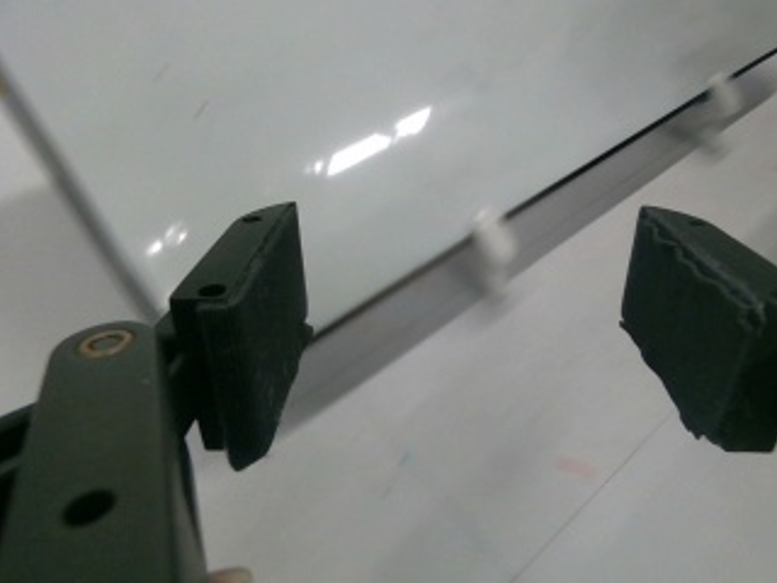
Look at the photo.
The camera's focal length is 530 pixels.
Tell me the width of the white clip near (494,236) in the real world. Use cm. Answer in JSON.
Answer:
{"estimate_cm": 1.5}
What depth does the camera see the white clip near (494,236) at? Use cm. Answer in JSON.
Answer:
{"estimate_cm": 20.3}
